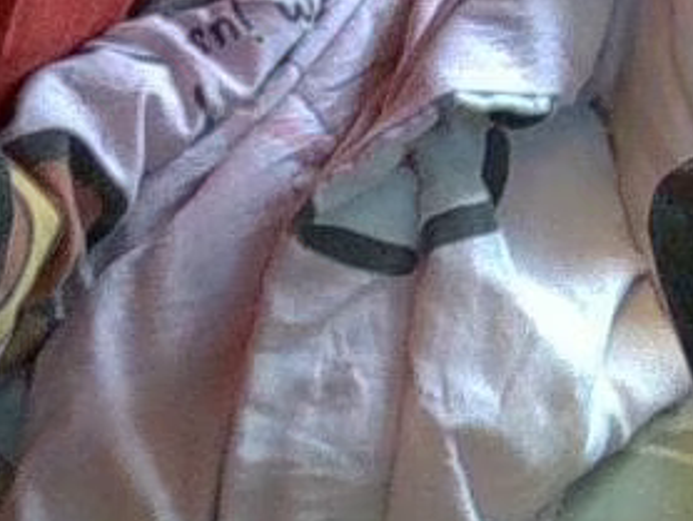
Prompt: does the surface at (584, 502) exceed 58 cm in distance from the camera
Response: no

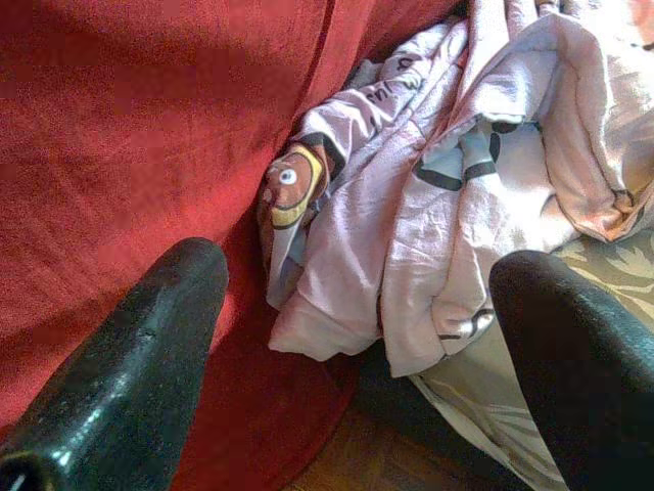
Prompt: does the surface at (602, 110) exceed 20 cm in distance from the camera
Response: yes

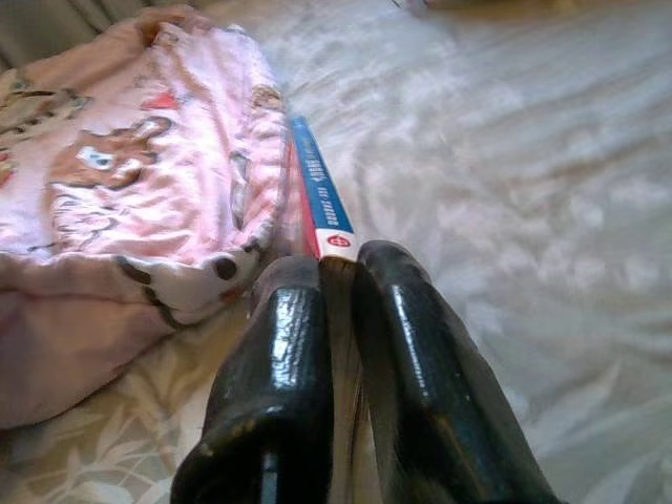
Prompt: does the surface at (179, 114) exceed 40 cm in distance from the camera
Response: yes

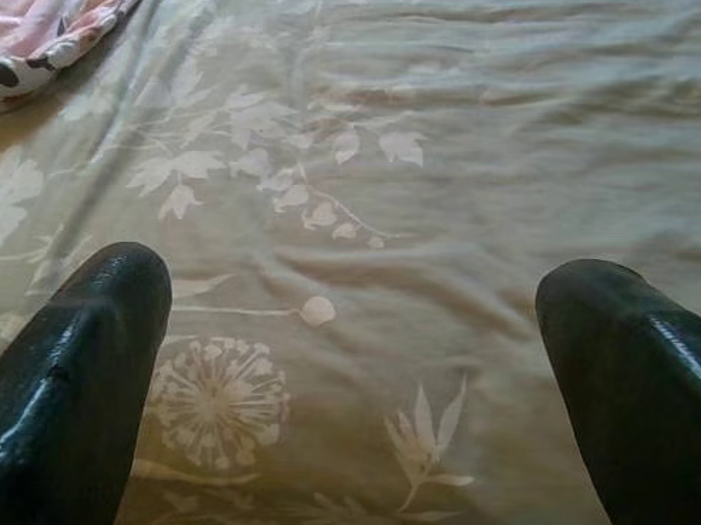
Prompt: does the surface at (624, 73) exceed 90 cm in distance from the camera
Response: no

